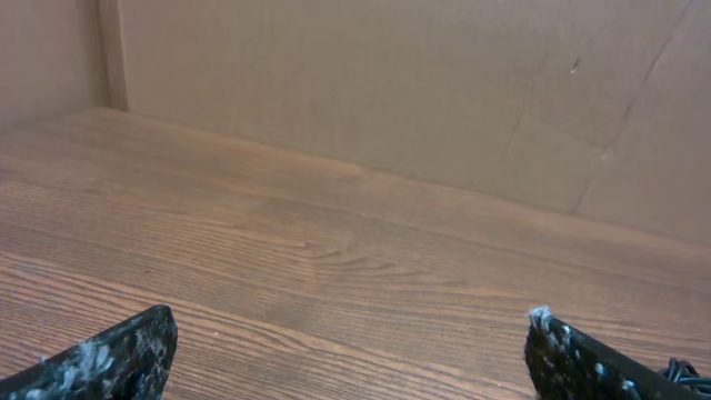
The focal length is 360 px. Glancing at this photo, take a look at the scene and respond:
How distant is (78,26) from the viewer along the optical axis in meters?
0.599

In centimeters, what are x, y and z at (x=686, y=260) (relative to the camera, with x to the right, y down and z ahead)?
(48.4, 8.8, 52.5)

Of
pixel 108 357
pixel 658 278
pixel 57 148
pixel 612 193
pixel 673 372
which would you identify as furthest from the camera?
pixel 612 193

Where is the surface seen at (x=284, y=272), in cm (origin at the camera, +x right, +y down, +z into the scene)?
(-7.2, 7.2, 36.2)

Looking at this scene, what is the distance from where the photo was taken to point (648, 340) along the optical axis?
1.194 ft

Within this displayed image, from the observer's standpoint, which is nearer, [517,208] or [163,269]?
[163,269]

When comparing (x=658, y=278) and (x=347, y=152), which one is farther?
(x=347, y=152)

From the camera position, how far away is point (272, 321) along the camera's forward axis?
307 mm

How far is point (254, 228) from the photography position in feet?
1.375

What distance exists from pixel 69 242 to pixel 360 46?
0.447 m

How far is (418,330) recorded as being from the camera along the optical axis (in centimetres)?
32.5

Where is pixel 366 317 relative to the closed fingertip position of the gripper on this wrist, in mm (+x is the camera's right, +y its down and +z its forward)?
(9, 73, 234)

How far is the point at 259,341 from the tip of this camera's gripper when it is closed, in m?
0.223

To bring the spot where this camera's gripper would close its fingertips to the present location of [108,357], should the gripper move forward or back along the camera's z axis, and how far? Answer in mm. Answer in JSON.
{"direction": "back", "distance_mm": 25}

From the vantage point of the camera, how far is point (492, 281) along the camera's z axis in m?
0.405

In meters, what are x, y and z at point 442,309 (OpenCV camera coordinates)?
(0.084, 0.107, 0.354)

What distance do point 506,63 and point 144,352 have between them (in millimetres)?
575

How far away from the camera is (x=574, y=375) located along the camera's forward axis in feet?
0.248

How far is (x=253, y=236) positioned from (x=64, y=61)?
499mm

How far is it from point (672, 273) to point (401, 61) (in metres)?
0.483

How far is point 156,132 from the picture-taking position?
606 mm

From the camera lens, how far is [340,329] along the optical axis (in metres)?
0.312

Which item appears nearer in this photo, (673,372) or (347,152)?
(673,372)

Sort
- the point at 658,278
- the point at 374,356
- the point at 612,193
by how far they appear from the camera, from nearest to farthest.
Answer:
the point at 374,356 < the point at 658,278 < the point at 612,193

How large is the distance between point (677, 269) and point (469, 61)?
1.357 feet

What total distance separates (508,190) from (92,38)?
0.762 metres

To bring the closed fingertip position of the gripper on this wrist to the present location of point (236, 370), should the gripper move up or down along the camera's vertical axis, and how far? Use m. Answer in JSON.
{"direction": "down", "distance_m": 0.091}
